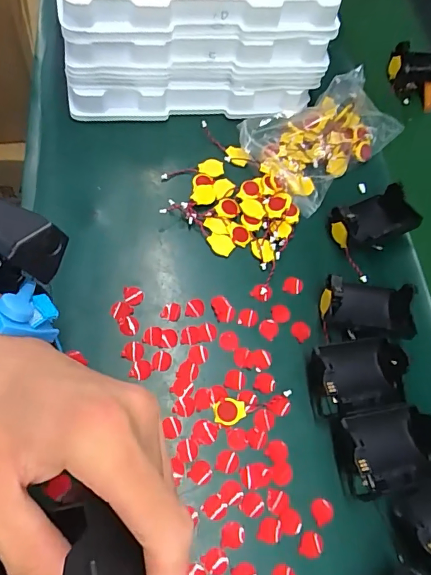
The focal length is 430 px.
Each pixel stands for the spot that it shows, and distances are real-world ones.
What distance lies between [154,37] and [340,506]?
0.41m

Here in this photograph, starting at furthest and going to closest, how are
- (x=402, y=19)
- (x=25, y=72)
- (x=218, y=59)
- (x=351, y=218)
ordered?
1. (x=402, y=19)
2. (x=25, y=72)
3. (x=218, y=59)
4. (x=351, y=218)

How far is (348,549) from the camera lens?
0.981ft

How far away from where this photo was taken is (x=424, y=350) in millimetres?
350

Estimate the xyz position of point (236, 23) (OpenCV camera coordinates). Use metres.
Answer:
(0.019, -0.233, 0.383)

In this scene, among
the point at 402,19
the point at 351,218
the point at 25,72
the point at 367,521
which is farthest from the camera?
the point at 402,19

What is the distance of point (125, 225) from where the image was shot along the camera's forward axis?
38.3 cm

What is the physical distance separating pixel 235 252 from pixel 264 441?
162 mm

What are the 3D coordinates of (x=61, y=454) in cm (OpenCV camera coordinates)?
(-5.4, 5.8, 14.7)

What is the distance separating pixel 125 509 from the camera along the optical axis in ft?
0.48

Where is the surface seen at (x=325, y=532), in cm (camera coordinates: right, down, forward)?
(7.8, 17.3, 30.1)

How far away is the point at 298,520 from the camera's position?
30.2 centimetres

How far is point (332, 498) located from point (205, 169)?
303 mm

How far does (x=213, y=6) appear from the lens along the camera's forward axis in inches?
14.66

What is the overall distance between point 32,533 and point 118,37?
37.9 cm

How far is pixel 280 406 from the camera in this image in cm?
33.3

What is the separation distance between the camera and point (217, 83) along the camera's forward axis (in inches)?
16.67

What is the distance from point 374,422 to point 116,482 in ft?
0.76

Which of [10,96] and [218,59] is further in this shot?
[10,96]

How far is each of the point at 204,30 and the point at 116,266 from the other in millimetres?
225

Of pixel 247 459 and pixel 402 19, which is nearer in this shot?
pixel 247 459

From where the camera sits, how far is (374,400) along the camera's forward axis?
0.33m
